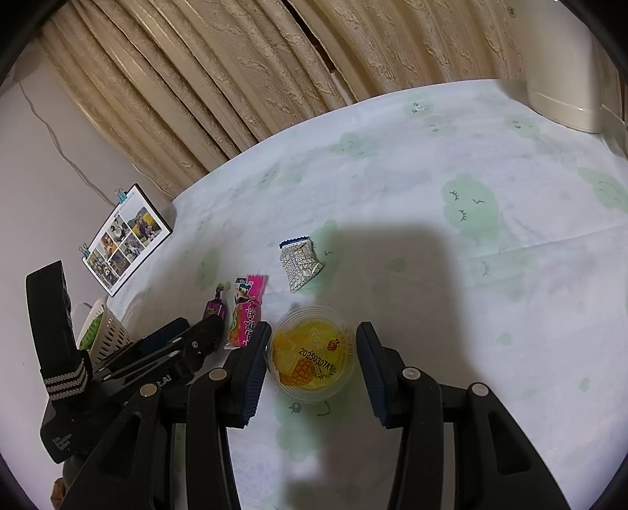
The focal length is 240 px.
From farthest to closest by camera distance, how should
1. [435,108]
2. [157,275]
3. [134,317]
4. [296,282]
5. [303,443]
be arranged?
[157,275]
[134,317]
[435,108]
[296,282]
[303,443]

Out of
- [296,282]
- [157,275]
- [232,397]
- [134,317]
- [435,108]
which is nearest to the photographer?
[232,397]

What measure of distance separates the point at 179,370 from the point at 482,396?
0.15 metres

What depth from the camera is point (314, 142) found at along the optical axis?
33.1cm

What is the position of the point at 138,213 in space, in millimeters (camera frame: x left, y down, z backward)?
(380, -116, -417)

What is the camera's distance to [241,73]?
1.993ft

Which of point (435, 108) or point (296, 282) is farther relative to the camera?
point (435, 108)

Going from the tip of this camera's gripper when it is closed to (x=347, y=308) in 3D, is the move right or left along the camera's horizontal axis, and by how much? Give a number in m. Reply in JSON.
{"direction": "right", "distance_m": 0.020}

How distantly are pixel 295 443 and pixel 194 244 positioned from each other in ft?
1.03

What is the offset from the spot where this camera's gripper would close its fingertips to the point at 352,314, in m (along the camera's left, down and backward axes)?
(-0.023, -0.007, -0.014)

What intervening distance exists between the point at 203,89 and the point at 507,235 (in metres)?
0.91

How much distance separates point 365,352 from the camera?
3.79 inches

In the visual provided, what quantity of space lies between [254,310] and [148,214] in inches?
16.56

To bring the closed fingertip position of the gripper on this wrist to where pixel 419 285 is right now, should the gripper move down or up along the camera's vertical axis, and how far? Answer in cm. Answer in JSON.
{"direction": "up", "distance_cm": 2.5}

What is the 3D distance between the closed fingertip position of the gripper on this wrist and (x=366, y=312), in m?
0.03

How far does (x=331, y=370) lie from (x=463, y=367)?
65mm

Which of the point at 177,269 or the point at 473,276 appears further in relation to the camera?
the point at 177,269

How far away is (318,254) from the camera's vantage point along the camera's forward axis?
19.0 centimetres

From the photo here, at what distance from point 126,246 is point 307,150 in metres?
0.46

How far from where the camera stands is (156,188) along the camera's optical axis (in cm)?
105.8

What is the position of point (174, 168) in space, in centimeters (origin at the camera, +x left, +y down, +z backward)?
(65.4, -46.4, -94.1)

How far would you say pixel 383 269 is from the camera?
0.496 ft

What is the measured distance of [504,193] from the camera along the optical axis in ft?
0.43

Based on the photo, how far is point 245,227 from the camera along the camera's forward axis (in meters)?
0.28

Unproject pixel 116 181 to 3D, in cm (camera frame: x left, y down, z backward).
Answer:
(99.5, -43.0, -86.1)

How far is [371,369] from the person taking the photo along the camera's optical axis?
86 millimetres
